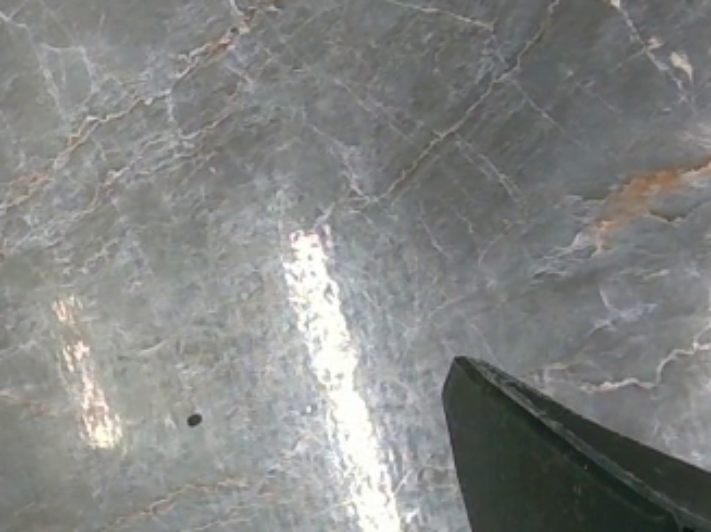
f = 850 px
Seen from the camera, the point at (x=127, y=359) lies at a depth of 27.7 cm.
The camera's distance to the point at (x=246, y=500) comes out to 27.2 cm.
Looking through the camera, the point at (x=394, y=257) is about 24.4 cm away.
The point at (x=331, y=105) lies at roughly 24.2 cm from the camera.
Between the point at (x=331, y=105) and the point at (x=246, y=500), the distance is 12.8 cm.
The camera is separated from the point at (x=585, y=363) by 23.4 cm.
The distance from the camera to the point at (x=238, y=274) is 26.0 cm.
